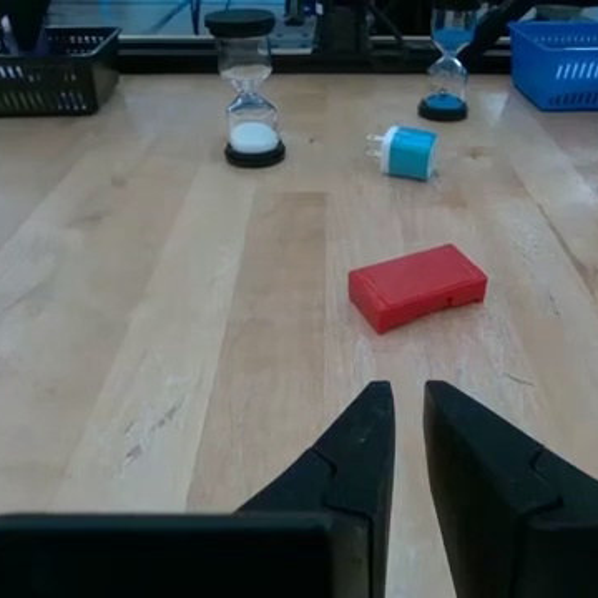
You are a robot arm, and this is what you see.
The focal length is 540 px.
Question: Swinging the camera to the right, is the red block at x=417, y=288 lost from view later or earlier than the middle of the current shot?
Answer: later

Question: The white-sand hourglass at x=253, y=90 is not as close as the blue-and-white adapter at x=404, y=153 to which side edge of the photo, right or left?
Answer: right

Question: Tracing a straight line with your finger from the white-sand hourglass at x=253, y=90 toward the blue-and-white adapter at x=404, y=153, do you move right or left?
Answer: right

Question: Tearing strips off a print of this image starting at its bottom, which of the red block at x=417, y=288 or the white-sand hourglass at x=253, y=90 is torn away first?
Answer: the red block

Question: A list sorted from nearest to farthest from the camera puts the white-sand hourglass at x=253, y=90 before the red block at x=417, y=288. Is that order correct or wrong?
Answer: wrong

